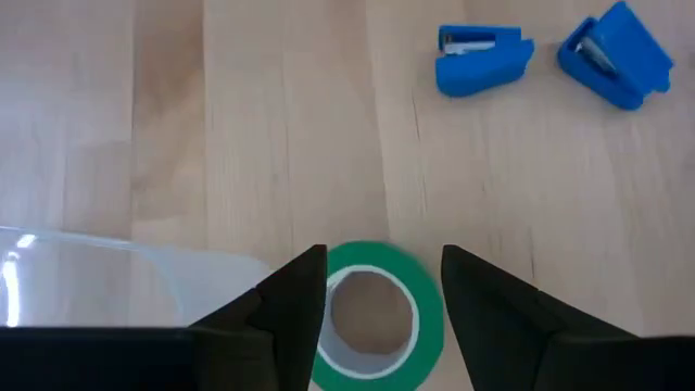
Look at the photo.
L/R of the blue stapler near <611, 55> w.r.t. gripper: right
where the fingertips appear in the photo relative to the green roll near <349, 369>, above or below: above
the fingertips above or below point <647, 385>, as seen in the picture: above
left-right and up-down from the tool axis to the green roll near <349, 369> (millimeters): 11 left and 54 down
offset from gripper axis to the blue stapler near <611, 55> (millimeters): 87 right and 61 up
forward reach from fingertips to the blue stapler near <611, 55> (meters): 0.043
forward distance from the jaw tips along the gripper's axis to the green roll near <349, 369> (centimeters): 1.0
